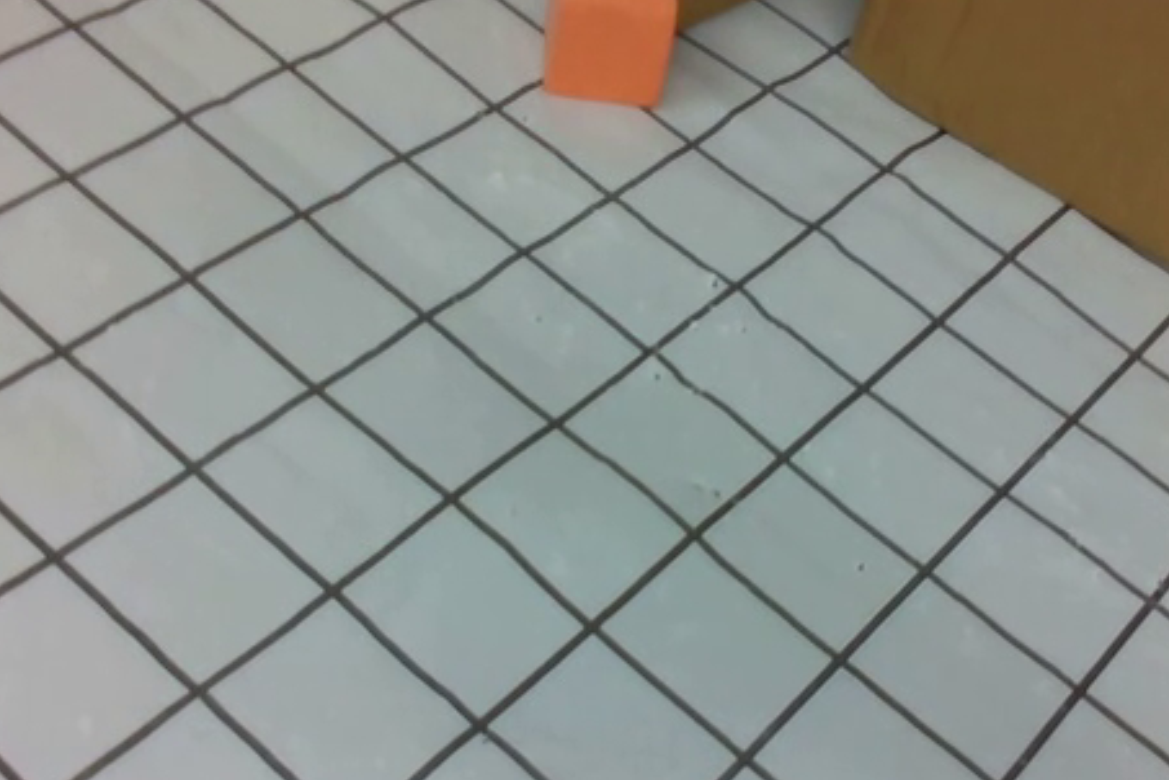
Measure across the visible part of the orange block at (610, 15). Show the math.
True span ≈ 3.7 cm
Edges: (551, 10), (675, 22)
Span in pixels = √((675 - 551)² + (22 - 10)²) = 125 px
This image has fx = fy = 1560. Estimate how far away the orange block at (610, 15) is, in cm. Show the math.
Depth = focal length × true span / span in pixels = 1560 × 3.7 / 125 = 46.2 cm
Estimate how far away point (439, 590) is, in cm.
37.5
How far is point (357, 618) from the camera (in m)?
0.366
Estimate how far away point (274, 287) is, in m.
0.420
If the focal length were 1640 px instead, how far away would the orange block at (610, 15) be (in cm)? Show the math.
Depth = focal length × true span / span in pixels = 1640 × 3.7 / 125 = 48.5 cm
